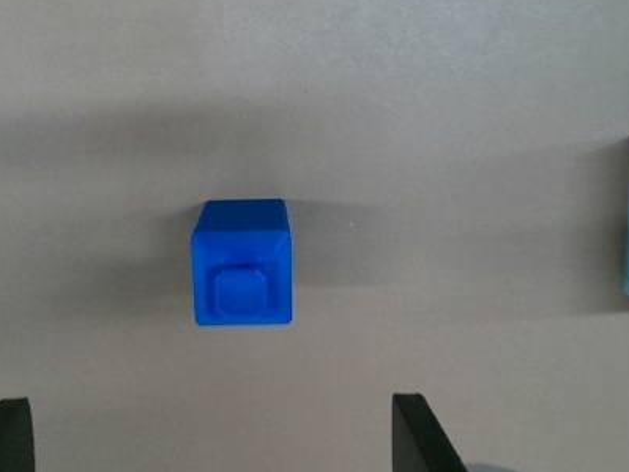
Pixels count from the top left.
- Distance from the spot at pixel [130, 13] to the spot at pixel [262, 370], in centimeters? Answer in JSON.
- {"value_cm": 21.5}
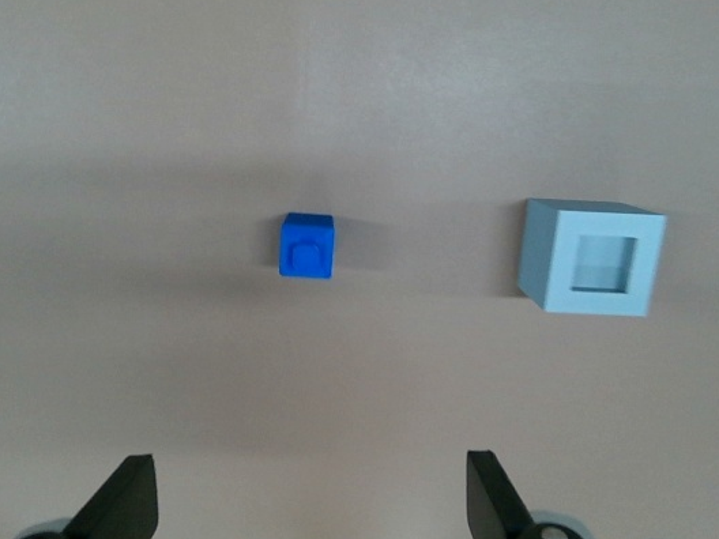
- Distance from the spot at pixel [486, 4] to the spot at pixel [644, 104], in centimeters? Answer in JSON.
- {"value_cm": 17.5}
